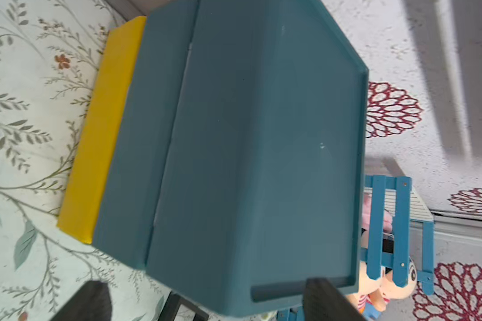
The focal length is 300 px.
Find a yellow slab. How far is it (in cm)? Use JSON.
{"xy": [88, 180], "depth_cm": 26.4}
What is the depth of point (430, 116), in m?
0.436
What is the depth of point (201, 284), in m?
0.158
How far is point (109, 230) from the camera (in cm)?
22.7
